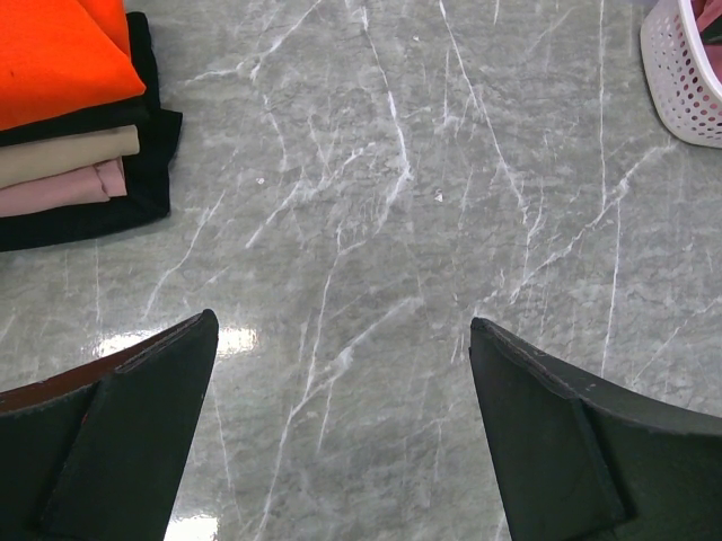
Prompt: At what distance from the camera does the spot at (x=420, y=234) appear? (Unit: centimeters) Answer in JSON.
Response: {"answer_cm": 43}

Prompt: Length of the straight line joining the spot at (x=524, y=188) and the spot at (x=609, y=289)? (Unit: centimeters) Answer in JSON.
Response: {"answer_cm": 14}

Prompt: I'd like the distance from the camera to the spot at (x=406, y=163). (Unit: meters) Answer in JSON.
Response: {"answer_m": 0.45}

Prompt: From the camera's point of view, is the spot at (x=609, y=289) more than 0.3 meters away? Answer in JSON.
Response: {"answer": true}

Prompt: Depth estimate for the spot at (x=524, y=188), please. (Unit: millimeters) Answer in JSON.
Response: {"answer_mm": 473}

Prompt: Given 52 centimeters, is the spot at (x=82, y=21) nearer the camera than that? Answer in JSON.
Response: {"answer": true}

